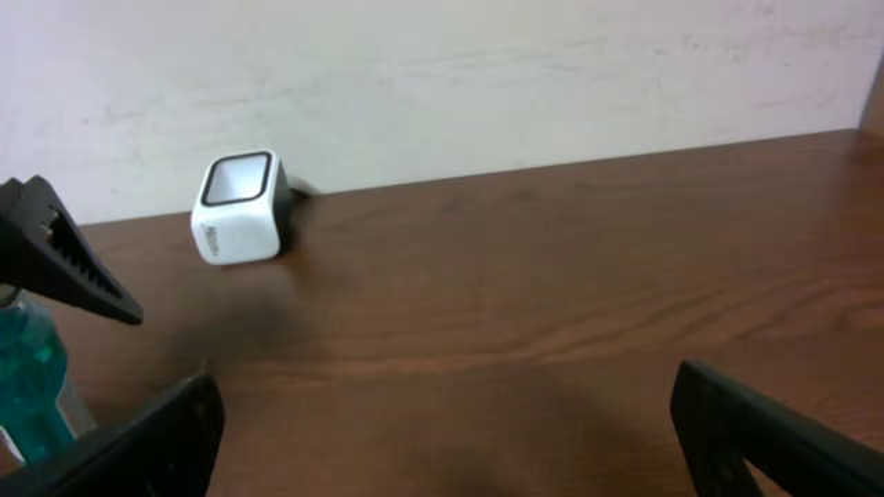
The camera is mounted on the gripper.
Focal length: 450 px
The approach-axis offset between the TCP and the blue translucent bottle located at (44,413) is 4 inches.
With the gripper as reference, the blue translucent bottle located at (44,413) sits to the left.
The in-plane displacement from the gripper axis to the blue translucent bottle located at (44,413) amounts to 8 inches to the left and 4 inches down.
